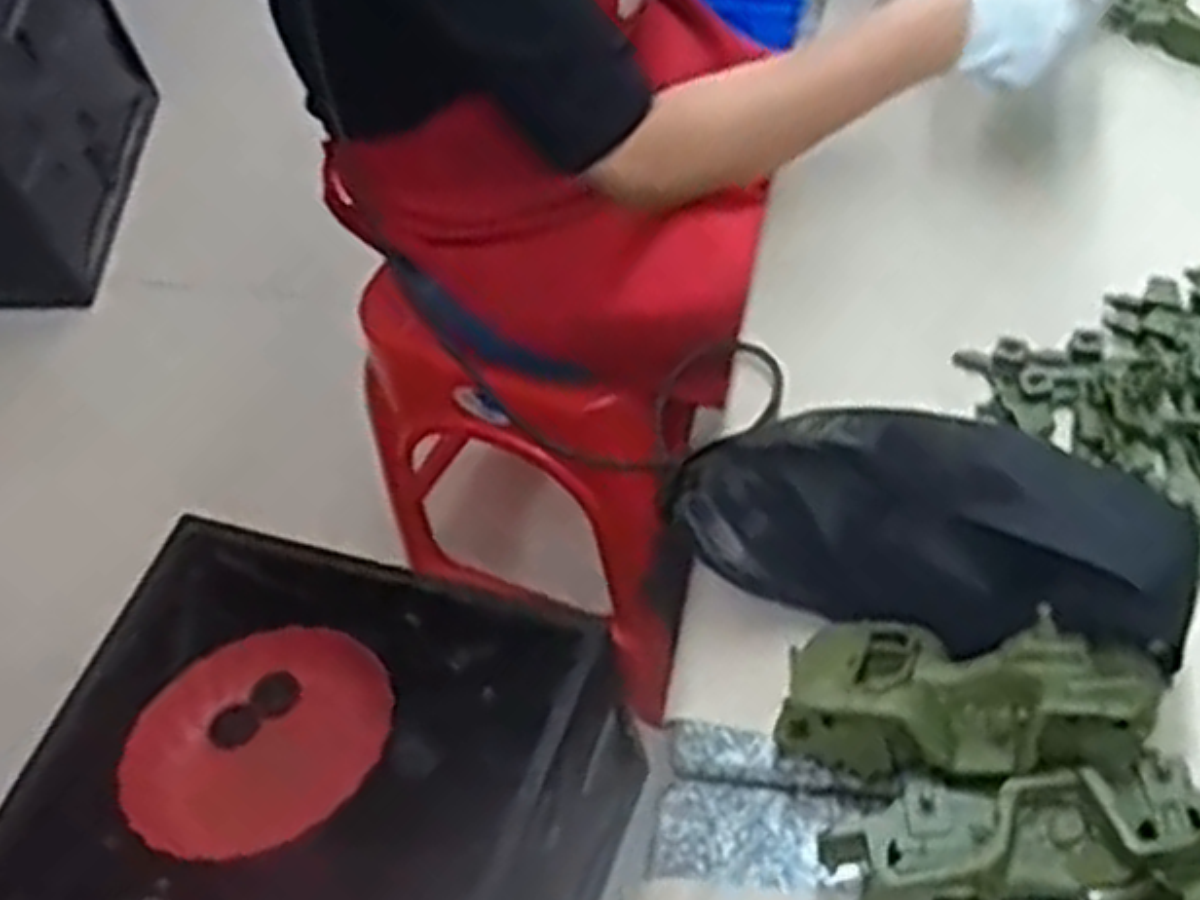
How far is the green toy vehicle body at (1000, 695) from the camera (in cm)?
66.6
